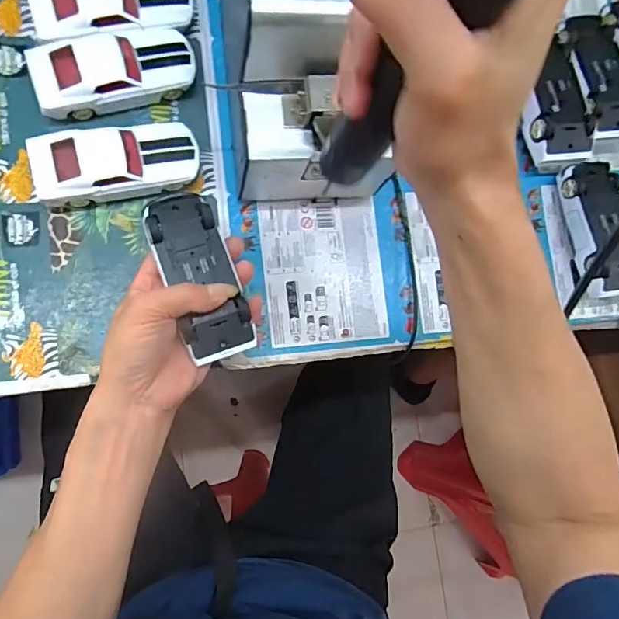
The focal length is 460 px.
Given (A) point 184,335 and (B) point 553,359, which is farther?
(A) point 184,335

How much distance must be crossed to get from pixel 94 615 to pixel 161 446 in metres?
0.123

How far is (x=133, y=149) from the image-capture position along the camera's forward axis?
1.201 ft

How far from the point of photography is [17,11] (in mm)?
385

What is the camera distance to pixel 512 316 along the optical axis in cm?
25.3

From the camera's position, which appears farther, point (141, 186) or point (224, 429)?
point (224, 429)

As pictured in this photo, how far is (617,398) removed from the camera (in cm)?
68.3

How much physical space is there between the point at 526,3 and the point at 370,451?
50.9 centimetres

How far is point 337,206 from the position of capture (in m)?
0.428

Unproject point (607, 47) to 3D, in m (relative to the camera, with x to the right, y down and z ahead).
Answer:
(0.284, -0.250, 0.489)

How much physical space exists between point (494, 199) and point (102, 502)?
0.978 ft

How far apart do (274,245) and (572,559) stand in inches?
12.10

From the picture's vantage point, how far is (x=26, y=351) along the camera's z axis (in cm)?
34.7

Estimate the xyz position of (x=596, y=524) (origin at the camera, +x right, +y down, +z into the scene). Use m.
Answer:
(0.170, 0.129, 0.281)

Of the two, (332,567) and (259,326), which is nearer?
(259,326)

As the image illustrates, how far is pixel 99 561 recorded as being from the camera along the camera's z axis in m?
0.295

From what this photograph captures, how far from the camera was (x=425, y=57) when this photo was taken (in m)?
0.165

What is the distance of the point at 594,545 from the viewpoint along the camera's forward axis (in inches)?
10.96

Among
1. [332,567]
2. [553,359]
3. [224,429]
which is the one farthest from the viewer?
[224,429]

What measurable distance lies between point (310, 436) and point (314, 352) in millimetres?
241

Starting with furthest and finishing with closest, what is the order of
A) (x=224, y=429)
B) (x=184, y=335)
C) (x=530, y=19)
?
(x=224, y=429) > (x=184, y=335) > (x=530, y=19)

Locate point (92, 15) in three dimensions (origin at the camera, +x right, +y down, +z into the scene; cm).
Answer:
(-17.4, -23.3, 36.6)

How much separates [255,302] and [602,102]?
15.08 inches
